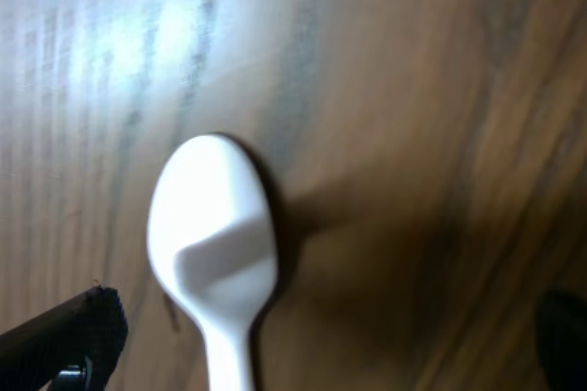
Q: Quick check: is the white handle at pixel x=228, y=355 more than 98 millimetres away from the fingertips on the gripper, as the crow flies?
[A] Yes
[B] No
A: B
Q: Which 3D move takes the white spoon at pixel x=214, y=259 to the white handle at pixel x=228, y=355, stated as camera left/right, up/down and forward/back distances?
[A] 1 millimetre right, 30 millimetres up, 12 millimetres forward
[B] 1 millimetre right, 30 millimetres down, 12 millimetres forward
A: B
